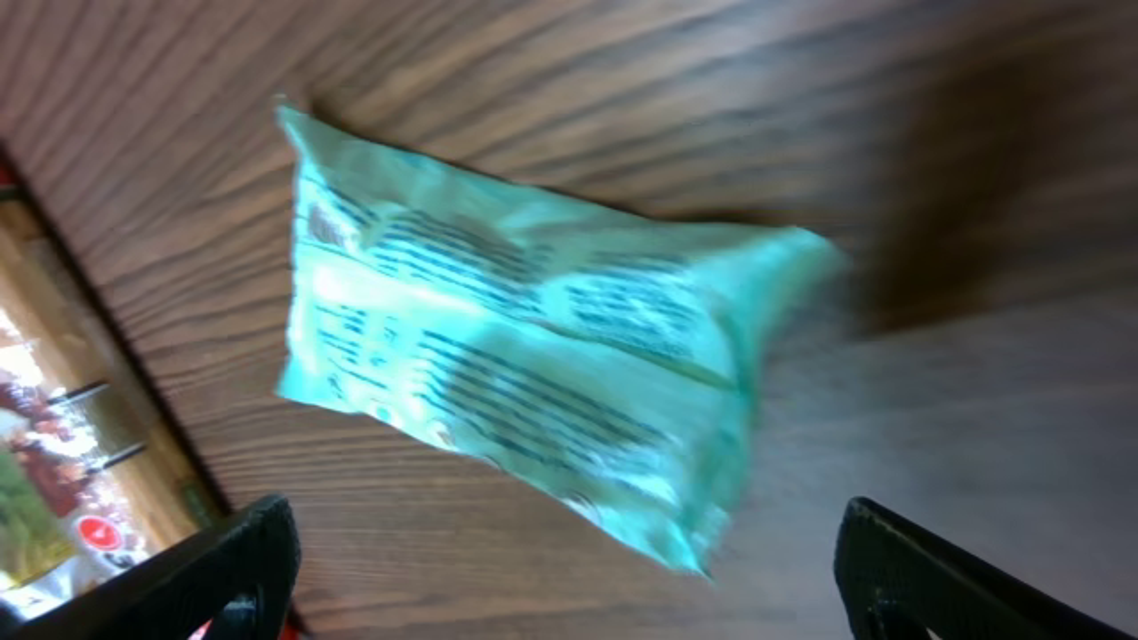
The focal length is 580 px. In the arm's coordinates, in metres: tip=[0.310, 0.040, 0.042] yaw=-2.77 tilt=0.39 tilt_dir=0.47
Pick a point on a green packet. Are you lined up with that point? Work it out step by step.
Green packet: pixel (536, 326)
Spot straight below the gripper: (608, 445)
Error right in the image: about -0.020 m
Error up in the image: about 0.018 m
Image right, in the arm's axes = (cos(yaw), sin(yaw)) = (cos(-2.77), sin(-2.77)) = (-0.932, -0.363)
Image up, in the arm's axes = (-sin(yaw), cos(yaw)) = (0.363, -0.932)
Move = error right * image right + error up * image up = -0.020 * (-0.932, -0.363) + 0.018 * (0.363, -0.932) = (0.025, -0.010) m
Target = tip + move = (0.310, 0.040) + (0.025, -0.010) = (0.335, 0.030) m
Distance to move = sqrt(0.025^2 + (-0.010)^2) = 0.027 m
Lined up (within 0.02 m)? 0.027 >= 0.02, so no
